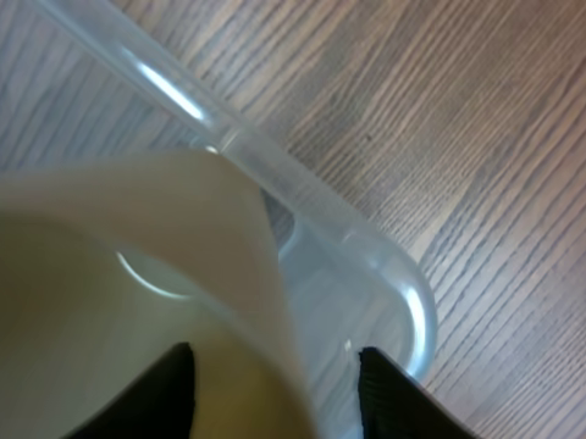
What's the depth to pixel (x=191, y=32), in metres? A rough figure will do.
0.20 m
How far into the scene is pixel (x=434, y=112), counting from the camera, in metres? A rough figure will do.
0.22 m
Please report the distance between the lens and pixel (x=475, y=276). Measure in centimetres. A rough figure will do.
24 cm
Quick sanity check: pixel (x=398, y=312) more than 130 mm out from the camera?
yep
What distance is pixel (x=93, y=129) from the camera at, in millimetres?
207 mm
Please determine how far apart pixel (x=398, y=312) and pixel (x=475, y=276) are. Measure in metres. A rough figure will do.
0.05 m
